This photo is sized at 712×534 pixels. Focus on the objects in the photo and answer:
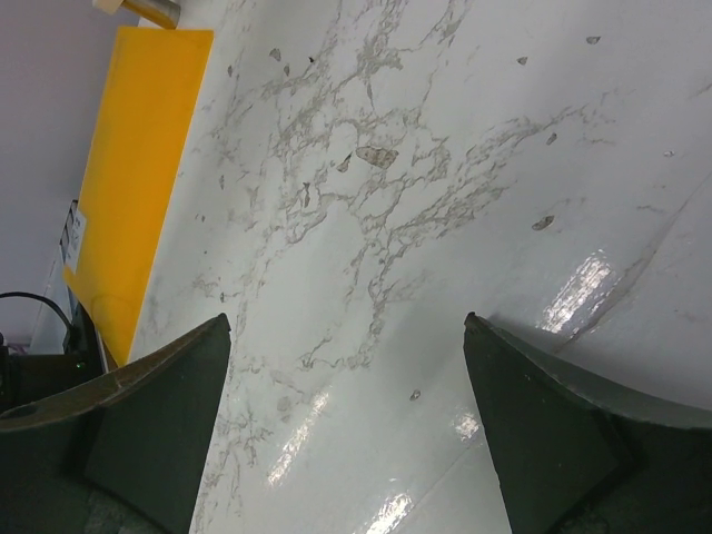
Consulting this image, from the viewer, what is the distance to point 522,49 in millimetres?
153

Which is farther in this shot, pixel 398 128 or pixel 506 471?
pixel 398 128

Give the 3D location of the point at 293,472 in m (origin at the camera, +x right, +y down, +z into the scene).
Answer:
(-0.030, 0.101, 0.214)

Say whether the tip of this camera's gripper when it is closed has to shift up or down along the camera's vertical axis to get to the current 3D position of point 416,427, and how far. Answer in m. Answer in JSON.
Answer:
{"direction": "down", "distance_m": 0.040}

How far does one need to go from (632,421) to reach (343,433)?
0.147 meters

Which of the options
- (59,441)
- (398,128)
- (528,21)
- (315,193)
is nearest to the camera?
(59,441)

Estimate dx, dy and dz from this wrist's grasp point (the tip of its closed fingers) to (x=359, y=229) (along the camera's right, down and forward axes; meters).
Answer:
(0.005, -0.038, 0.052)

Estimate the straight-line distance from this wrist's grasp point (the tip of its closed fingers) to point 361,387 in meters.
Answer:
0.050

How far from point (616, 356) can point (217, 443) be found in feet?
0.764

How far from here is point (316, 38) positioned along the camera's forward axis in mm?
244

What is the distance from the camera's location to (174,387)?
0.339 feet

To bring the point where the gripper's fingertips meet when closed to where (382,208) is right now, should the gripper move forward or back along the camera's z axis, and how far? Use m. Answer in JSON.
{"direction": "forward", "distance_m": 0.043}

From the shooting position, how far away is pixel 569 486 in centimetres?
8.1

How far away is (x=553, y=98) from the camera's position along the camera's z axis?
0.468 ft

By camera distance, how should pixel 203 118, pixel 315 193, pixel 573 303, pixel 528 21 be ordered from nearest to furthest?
pixel 573 303, pixel 528 21, pixel 315 193, pixel 203 118

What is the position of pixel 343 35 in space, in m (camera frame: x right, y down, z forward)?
(-0.006, -0.122, 0.227)

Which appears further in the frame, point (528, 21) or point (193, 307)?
point (193, 307)

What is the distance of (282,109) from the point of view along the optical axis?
26.0 cm

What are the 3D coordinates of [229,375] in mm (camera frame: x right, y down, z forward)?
(-77, 66, 268)

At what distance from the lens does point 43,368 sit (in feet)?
1.394

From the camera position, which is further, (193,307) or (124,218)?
(124,218)

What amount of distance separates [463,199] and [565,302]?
0.173 feet

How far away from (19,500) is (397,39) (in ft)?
0.672

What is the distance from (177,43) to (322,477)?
38.6 cm

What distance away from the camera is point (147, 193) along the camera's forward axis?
403 mm

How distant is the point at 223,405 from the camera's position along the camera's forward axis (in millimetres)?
269

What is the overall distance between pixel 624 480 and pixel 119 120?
537 millimetres
